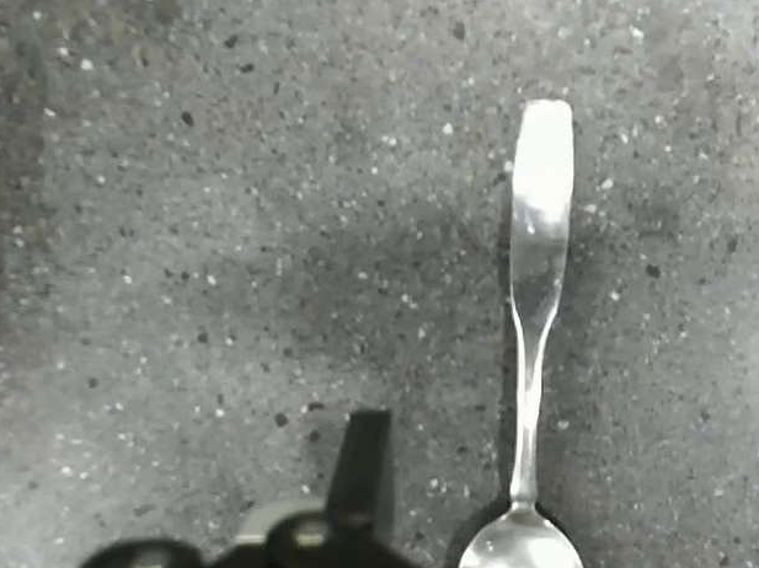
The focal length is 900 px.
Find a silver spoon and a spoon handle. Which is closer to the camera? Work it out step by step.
Silver spoon: pixel (519, 560), depth ≈ 26.4 cm
Spoon handle: pixel (546, 162), depth ≈ 23.2 cm
Compare the depths: 23.2 < 26.4
Answer: spoon handle
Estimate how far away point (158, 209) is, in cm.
25.1
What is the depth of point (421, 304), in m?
0.251
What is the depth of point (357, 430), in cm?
14.7
